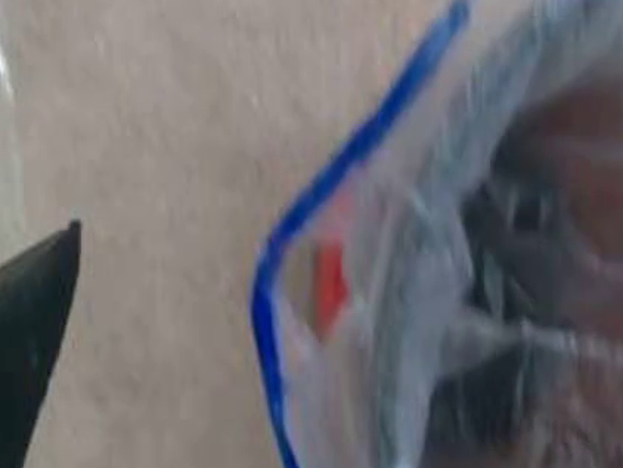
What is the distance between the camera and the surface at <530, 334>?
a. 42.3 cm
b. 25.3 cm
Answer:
a.
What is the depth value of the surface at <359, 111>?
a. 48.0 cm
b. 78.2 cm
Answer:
a.
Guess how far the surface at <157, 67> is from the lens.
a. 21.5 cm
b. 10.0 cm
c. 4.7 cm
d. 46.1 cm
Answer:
d.
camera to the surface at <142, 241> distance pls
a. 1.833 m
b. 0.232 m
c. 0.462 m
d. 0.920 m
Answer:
c.
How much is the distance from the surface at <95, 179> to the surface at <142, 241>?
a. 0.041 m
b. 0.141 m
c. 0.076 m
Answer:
a.
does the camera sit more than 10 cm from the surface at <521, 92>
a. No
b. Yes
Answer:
b.
